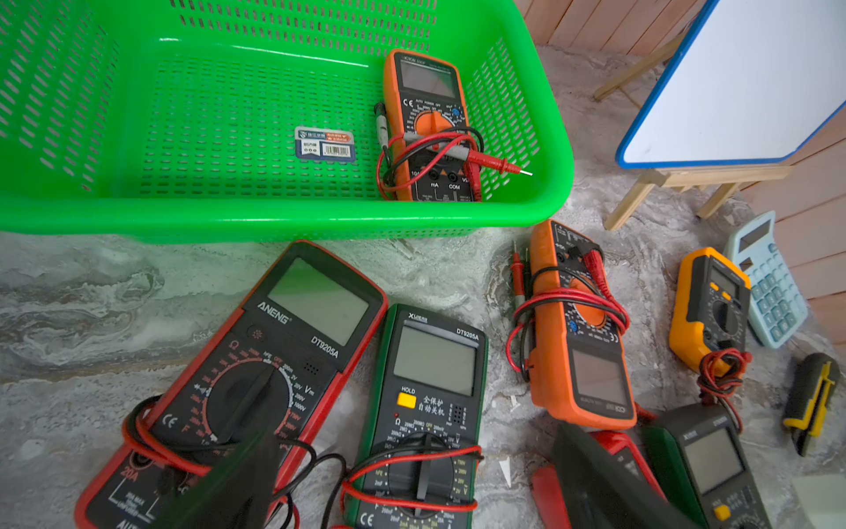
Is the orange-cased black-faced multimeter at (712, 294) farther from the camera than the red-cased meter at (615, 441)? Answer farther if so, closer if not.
Farther
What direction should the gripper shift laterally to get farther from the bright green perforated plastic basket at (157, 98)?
Right
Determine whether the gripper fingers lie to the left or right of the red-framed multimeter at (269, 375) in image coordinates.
Right
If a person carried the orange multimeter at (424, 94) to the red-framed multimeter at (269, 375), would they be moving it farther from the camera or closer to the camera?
Closer
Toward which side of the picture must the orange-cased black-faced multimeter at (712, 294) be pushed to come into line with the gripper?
Left
